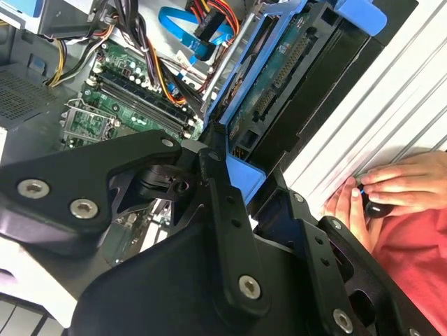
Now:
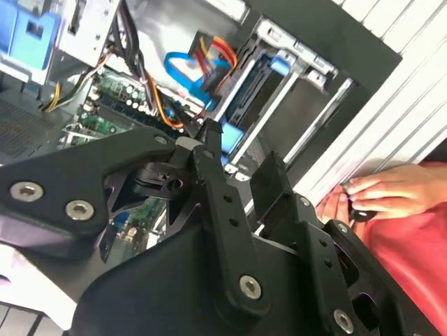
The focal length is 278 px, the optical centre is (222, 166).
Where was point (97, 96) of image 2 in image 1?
[100, 70]
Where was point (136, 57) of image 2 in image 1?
[137, 22]
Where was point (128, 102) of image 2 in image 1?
[131, 78]
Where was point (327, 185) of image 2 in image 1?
[339, 176]
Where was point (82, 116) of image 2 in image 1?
[86, 93]
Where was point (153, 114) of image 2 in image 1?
[155, 90]
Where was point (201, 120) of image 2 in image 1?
[203, 93]
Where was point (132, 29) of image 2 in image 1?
out of view
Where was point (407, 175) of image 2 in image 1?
[428, 165]
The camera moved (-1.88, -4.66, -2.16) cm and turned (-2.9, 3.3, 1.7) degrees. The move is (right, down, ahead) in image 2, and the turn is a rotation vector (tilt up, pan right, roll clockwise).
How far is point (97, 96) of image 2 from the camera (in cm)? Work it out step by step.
Match in image 1: (100, 70)
Lens distortion: small
Without the rotation = (100, 70) rotated by (2.9, -3.3, -1.7) degrees = (75, 55)
Disparity in y = 55 − 96 = -41 px
Pixels from centre = 55 − 166 = -111 px
Depth = (focal length × move down − pixels from centre × move ahead) ÷ disparity = (278 × (-4.66) − (-111) × (-2.16)) ÷ (-41) = (-1295.48 − 239.76) ÷ (-41) = -1535.24 ÷ (-41) = 37.4 cm
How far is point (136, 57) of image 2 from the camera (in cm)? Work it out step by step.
Match in image 1: (137, 22)
Lens distortion: small
Without the rotation = (137, 22) rotated by (2.9, -3.3, -1.7) degrees = (112, 3)
Disparity in y = 3 − 57 = -54 px
Pixels from centre = 3 − 166 = -163 px
Depth = (focal length × move down − pixels from centre × move ahead) ÷ disparity = (278 × (-4.66) − (-163) × (-2.16)) ÷ (-54) = (-1295.48 − 352.08) ÷ (-54) = -1647.56 ÷ (-54) = 30.5 cm
